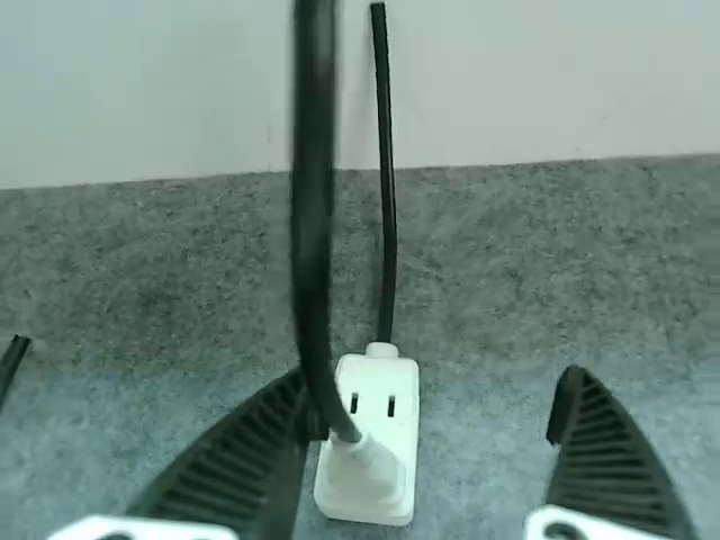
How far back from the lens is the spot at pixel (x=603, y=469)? About 87 mm from the camera.
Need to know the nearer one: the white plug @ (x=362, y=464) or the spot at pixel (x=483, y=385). It's the white plug @ (x=362, y=464).
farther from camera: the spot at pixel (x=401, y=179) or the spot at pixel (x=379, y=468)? The spot at pixel (x=401, y=179).
